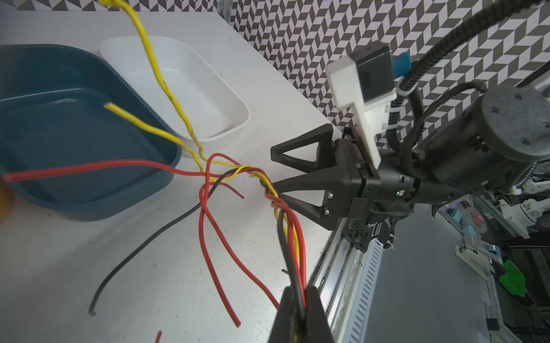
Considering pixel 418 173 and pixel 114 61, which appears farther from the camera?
pixel 114 61

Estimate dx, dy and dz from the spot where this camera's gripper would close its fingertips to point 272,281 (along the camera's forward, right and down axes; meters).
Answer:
(0.251, -0.038, 0.109)

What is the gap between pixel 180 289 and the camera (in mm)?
279

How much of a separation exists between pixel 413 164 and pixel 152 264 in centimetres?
36.0

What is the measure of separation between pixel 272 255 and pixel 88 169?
12.65 inches

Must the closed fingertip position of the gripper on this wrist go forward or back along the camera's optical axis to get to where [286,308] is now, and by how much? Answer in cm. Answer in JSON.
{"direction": "back", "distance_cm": 1.8}

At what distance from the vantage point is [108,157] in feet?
1.06

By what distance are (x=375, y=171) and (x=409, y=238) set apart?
0.53m

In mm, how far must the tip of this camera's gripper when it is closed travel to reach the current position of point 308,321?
28

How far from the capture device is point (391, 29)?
53.6cm

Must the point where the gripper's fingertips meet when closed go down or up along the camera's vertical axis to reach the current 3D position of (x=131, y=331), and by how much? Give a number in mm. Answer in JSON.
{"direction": "down", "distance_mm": 116}

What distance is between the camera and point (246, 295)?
314mm

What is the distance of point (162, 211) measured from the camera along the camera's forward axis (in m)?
0.32

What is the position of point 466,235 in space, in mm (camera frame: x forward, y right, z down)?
(684, 610, 159)

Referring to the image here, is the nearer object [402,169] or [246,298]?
[402,169]

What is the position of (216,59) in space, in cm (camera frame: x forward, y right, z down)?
(62.4, -25.3, -38.9)

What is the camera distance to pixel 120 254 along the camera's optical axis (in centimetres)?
27.0

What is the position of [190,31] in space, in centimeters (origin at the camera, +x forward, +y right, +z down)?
(62.0, -33.6, -47.1)

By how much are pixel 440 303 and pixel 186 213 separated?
2.086 ft

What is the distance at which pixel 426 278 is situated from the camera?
527 millimetres

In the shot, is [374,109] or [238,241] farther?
[238,241]

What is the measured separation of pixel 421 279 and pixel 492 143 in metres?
0.50

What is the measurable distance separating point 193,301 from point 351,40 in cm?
73.2

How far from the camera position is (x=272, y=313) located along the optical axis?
31.8 cm

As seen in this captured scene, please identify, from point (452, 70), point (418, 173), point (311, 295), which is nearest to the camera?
point (311, 295)

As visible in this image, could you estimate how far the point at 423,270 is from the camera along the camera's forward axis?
0.54 metres

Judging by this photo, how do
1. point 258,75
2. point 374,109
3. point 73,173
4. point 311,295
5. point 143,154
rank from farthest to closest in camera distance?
point 258,75, point 143,154, point 73,173, point 374,109, point 311,295
